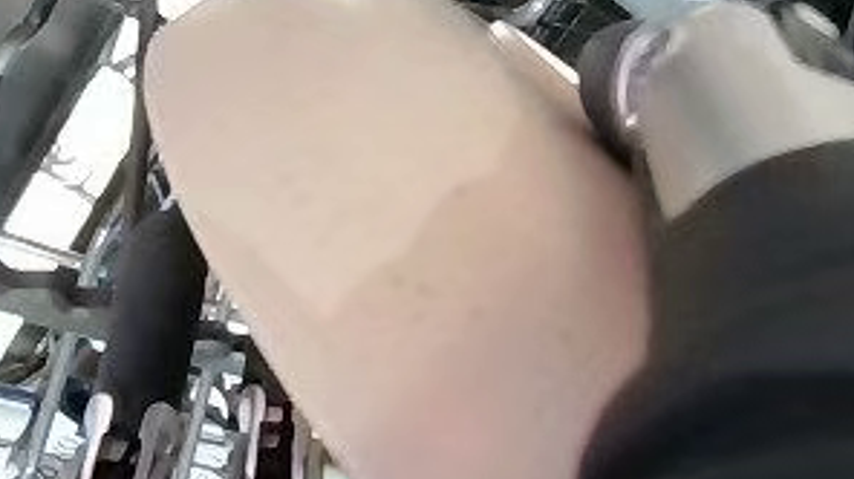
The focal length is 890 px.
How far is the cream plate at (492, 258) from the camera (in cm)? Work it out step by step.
Physical size ≈ 3.7 cm
Endpoints: (285, 389), (622, 177)
Size in the image = √((622 − 285)² + (389 − 177)²) = 398 px
Distance from the camera = focal length × physical size / size in the image = 890 × 3.7 / 398 = 8.3 cm
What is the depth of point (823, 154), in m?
0.064
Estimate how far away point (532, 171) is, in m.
0.083
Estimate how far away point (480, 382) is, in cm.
7.2
